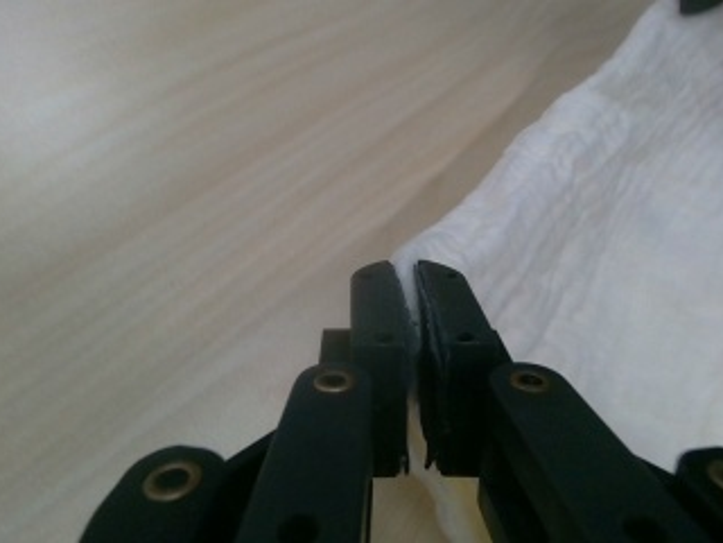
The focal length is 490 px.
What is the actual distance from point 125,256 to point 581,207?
0.174m

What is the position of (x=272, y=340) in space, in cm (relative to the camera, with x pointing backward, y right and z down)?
(-15.6, -2.9, 2.2)

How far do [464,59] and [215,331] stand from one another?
20.6 cm

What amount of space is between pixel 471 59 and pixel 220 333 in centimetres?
20.9

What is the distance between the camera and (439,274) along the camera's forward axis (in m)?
0.102

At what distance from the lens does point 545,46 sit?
0.296 m

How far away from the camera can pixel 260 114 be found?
21.4 centimetres

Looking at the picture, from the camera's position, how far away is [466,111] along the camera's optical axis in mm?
243

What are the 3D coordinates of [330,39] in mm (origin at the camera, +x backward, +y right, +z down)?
(-256, -16, -122)

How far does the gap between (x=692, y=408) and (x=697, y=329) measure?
0.036 meters

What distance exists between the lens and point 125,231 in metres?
0.168

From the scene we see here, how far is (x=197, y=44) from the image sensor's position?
9.15 inches

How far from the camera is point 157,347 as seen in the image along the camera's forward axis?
0.484ft

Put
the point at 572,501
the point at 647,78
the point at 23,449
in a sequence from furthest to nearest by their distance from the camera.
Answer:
the point at 647,78
the point at 23,449
the point at 572,501

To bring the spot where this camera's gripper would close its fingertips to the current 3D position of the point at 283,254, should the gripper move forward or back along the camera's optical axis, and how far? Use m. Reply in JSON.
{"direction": "forward", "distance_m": 0.063}

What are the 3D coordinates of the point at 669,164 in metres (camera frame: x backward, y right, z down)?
(-0.235, 0.148, -0.052)

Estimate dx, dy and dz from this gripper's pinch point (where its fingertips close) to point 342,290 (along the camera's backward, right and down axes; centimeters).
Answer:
(-5.9, -1.6, 0.0)

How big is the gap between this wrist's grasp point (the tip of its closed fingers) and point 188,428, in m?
0.073

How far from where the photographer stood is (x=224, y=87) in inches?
8.63

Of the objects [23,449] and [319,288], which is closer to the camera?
[23,449]

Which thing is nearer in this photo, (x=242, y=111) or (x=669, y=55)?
(x=242, y=111)

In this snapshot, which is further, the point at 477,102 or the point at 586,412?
the point at 477,102

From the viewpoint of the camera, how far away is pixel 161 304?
0.510 feet

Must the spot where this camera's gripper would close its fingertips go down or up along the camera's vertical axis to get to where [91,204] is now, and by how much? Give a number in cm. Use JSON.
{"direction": "up", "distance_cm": 3.0}

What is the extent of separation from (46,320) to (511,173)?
0.162 m

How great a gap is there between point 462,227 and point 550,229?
4.5cm

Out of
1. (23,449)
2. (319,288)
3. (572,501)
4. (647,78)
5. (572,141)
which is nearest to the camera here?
(572,501)
